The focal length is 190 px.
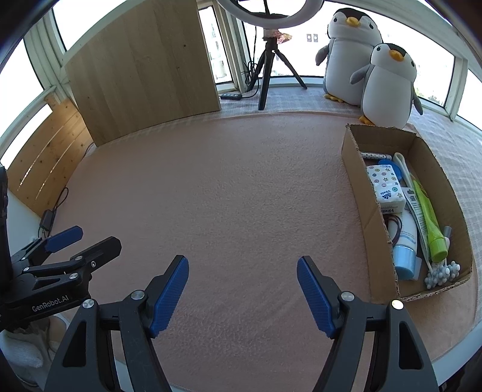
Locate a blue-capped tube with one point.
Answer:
(405, 244)

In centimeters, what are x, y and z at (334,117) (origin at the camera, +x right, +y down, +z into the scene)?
(21.5, -21.3, 35.4)

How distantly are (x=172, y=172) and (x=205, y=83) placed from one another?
0.257m

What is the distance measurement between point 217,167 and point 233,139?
3.24 inches

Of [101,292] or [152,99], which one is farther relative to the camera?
[152,99]

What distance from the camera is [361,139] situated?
0.827ft

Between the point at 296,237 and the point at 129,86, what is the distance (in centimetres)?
59.6

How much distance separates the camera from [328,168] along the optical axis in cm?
27.9

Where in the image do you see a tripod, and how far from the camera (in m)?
[267,70], 0.355 m

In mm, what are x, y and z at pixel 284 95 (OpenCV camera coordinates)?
(121, -320, 446)

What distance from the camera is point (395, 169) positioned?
226 mm

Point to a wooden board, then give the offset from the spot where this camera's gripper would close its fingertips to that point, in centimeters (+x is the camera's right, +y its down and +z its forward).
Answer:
(141, 73), offset (-28.4, -42.1, 23.3)

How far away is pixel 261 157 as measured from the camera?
1.045 feet

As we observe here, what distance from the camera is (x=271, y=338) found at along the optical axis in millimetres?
171

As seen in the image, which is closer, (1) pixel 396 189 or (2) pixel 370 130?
(1) pixel 396 189

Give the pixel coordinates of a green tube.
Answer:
(429, 217)

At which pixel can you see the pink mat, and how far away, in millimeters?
(241, 187), 291 millimeters

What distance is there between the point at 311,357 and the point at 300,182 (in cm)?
24.2

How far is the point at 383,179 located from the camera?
0.195 m

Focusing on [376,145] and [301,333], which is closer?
[301,333]

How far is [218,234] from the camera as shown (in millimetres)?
255

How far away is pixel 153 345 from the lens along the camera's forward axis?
180mm

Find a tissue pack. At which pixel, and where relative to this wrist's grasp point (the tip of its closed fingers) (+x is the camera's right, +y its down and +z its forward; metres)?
[385, 184], offset (0.188, -0.069, 0.059)
